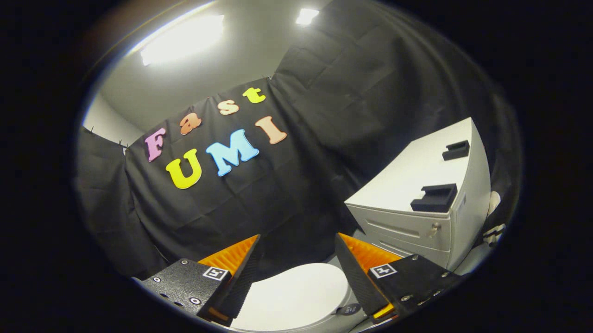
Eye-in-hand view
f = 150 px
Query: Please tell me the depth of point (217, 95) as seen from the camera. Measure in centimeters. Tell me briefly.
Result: In camera coordinates, point (217, 95) has a depth of 118.1 cm.
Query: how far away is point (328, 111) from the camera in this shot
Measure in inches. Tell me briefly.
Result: Measured from the camera, point (328, 111) is 40.1 in away.
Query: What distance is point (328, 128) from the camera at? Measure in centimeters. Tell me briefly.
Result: The camera sees point (328, 128) at a depth of 107.0 cm.
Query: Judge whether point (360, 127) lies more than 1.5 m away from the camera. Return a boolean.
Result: false
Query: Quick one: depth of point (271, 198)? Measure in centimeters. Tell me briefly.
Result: The estimated depth of point (271, 198) from the camera is 101.9 cm.
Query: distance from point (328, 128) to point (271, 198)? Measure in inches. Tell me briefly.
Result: Measured in 3D, the distance from point (328, 128) to point (271, 198) is 28.1 in.
